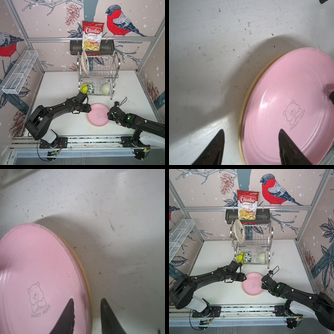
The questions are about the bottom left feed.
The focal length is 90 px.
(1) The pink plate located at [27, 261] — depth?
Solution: 14.7 cm
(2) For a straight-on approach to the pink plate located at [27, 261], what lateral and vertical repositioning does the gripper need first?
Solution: 9.3 cm to the left / 0.6 cm up
